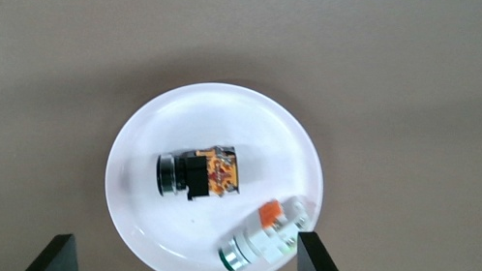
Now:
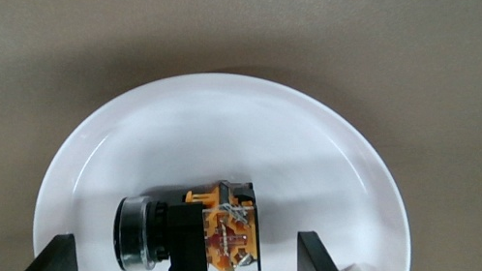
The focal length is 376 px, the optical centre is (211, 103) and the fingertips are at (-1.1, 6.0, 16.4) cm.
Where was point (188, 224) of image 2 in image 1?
[198, 166]
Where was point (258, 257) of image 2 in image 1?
[237, 186]
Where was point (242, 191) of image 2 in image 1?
[228, 149]
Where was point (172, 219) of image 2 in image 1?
[189, 164]
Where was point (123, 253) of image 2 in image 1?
[162, 184]
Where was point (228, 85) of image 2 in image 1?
[221, 90]
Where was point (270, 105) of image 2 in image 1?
[244, 100]
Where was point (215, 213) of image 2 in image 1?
[213, 160]
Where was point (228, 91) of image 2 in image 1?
[220, 93]
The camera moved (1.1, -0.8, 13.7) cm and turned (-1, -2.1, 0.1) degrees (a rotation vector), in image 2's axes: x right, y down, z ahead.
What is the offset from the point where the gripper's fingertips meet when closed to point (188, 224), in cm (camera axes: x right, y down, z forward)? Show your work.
Match in image 1: (198, 166)
Lens distortion: small
Corrected for the turn = (198, 166) rotated by (1, 2.1, -0.1) degrees = (212, 159)
Disparity in y = 159 - 224 = -65 px
Pixels from centre = 159 - 103 = 56 px
Depth = (focal length * move down - pixels from centre * move ahead) / disparity = (376 * (-0.8) - 56 * 13.7) / (-65) = (-300.8 - 767.2) / (-65) = -1068 / (-65) = 16.4 cm
Right of the camera = (x - centre x) * depth / focal length = (188 - 211) * 16.4 / 376 = -1.0 cm
Down from the camera = (y - centre y) * depth / focal length = (224 - 103) * 16.4 / 376 = 5.3 cm
Offset = (right, down, depth) - fingertips = (-1.0, 5.3, 16.4) - (-1.1, 6.0, 16.4) = (0.1, -0.7, 0.0) cm
Between the fingers? yes
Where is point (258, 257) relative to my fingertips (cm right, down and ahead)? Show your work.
Match in image 1: (237, 186)
Lens distortion: small
Corrected for the turn = (237, 186) rotated by (1, 2.1, -0.1) degrees = (251, 179)
Disparity in y = 179 - 257 = -78 px
Pixels from centre = 179 - 103 = 76 px
Depth = (focal length * move down - pixels from centre * move ahead) / disparity = (376 * (-0.8) - 76 * 13.7) / (-78) = (-300.8 - 1041.2) / (-78) = -1342 / (-78) = 17.2 cm
Right of the camera = (x - centre x) * depth / focal length = (258 - 211) * 17.2 / 376 = 2.1 cm
Down from the camera = (y - centre y) * depth / focal length = (257 - 103) * 17.2 / 376 = 7.0 cm
Offset = (right, down, depth) - fingertips = (2.1, 7.0, 17.2) - (-1.1, 6.0, 16.4) = (3.2, 1.0, 0.8) cm
Between the fingers? maybe
